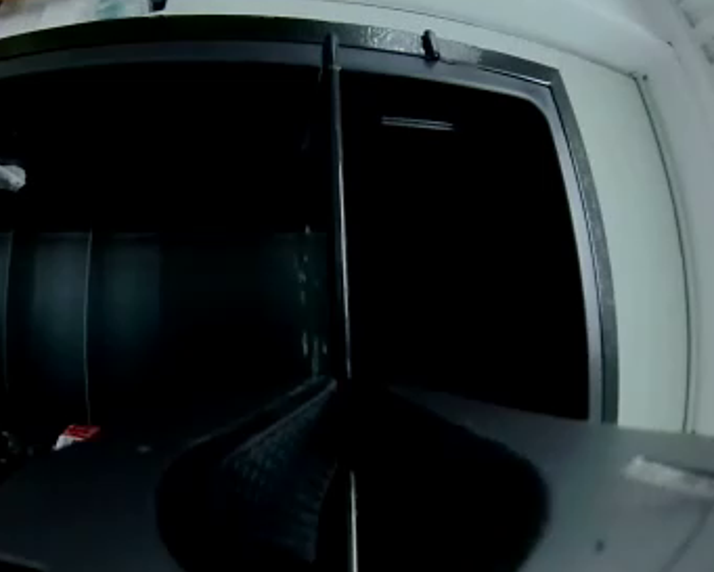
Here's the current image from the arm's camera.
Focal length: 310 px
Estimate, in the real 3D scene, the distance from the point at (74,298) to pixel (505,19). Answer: About 141.9 cm
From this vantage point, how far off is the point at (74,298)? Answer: About 33.1 cm
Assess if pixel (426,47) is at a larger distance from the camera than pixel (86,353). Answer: No
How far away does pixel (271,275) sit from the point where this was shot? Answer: About 40.4 cm
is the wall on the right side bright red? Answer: no, the wall on the right is a pale, whitish colour.
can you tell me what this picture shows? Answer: a close, dim view of a big dark panel or opening with a grey frame and a thin vertical bar down the middle, next to a pale wall, with dark shapes at the bottom that look like part of a gripper.
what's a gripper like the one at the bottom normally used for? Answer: grabbing and holding things
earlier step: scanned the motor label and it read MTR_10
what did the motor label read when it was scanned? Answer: the motor label read MTR_10.
